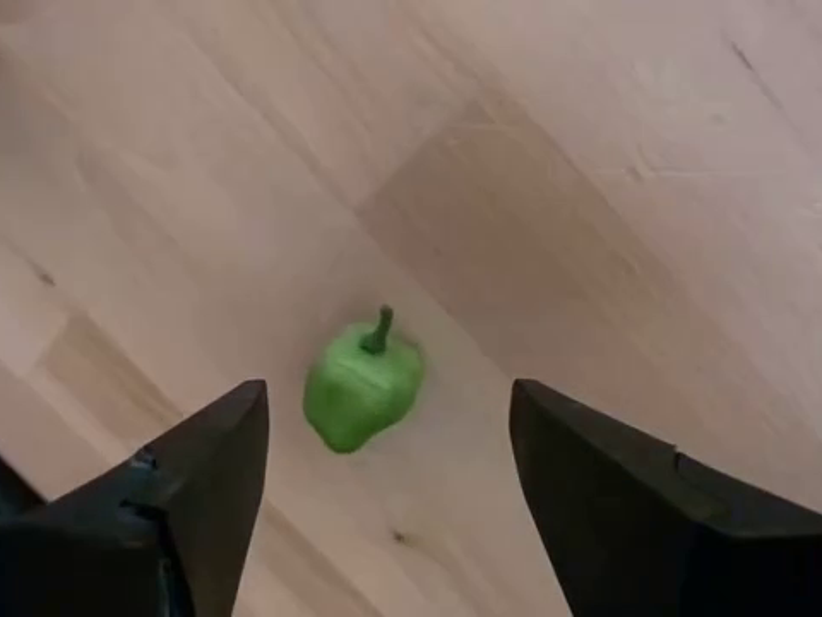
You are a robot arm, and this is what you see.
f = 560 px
Q: how wide would u say the small green pepper is
No need to be exact.
A: Approximately 0.04 meters.
Q: Estimate the camera's range to the small green pepper. No need to be exact.
A: Approximately 0.14 meters.
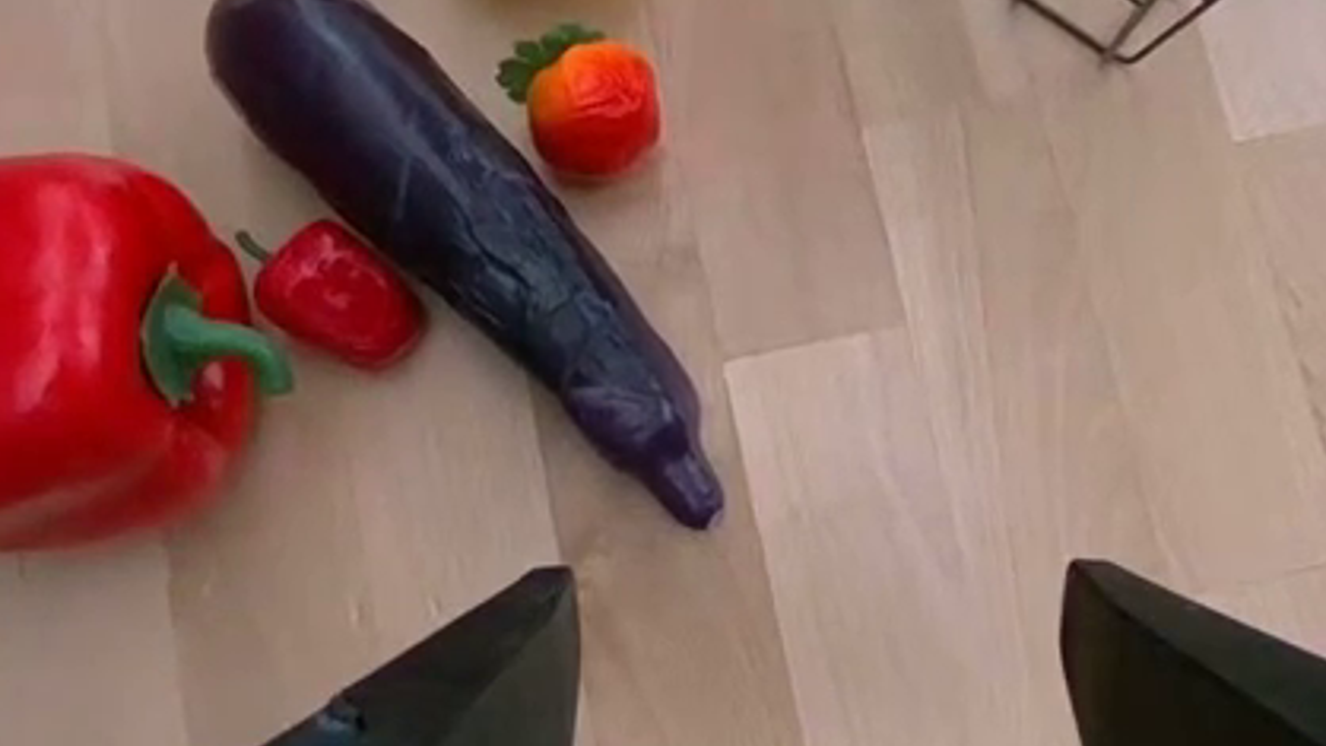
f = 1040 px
Q: how wide would u say the small strawberry is
No need to be exact.
A: Approximately 0.03 meters.
Q: Estimate the camera's range to the purple eggplant. No need to be exact.
A: Approximately 0.23 meters.
